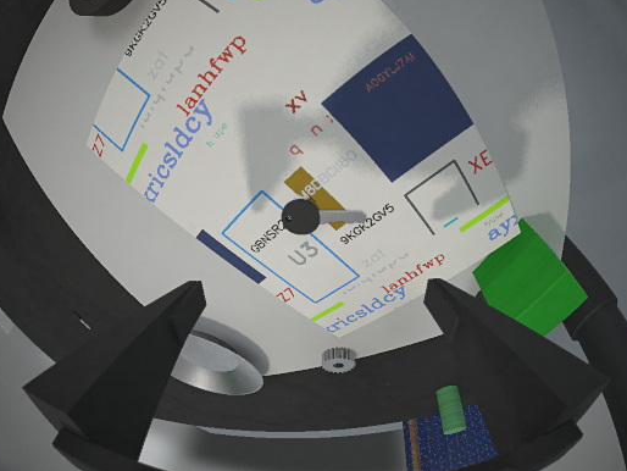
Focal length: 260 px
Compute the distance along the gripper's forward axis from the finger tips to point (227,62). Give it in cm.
3.2
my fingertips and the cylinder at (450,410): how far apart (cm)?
33.3
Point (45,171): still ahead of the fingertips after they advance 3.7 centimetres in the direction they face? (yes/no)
Yes
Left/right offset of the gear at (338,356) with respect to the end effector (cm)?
right by 2.1
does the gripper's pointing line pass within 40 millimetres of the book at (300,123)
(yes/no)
No
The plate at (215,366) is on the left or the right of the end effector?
left
